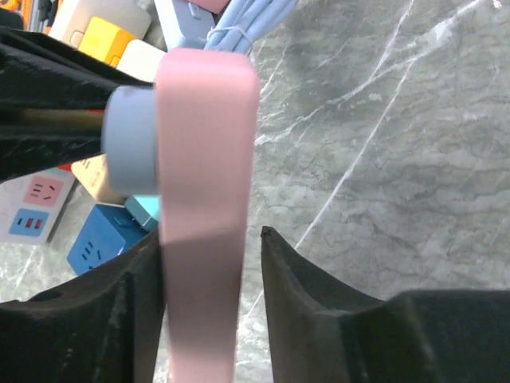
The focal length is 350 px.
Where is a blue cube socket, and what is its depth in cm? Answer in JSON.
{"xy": [111, 233], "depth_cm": 28.0}
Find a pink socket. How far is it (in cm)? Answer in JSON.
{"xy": [207, 84], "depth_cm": 8.8}
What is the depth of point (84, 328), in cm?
5.7
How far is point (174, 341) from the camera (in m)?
0.129
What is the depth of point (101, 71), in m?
0.150
